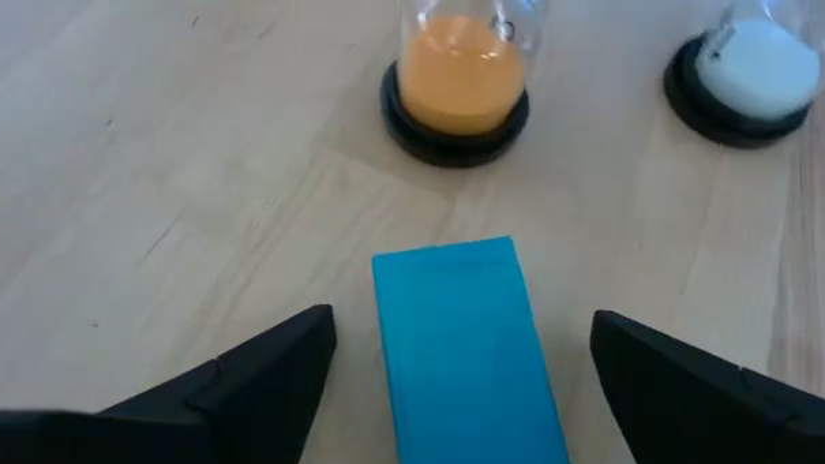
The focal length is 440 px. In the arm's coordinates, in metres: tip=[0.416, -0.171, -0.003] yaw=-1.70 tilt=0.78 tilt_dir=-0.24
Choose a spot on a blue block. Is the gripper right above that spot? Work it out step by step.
Blue block: pixel (476, 425)
Where the gripper would land: (459, 327)
Gap right in the image ≈ 0.000 m
Gap up in the image ≈ -0.024 m
Image right, in the arm's axes = (cos(yaw), sin(yaw)) = (cos(-1.70), sin(-1.70)) = (-0.129, -0.992)
Image up, in the arm's axes = (-sin(yaw), cos(yaw)) = (0.992, -0.129)
Move = gap right × image right + gap up × image up = 0.000 × (-0.129, -0.992) + (-0.024) × (0.992, -0.129) = (-0.024, 0.003) m
Goal = tip + move = (0.416, -0.171) + (-0.024, 0.003) = (0.392, -0.168) m
Distance to move = √((-0.024)² + 0.003²) = 0.024 m
Lined up (within 0.02 m)? 0.024 ≥ 0.02, so no
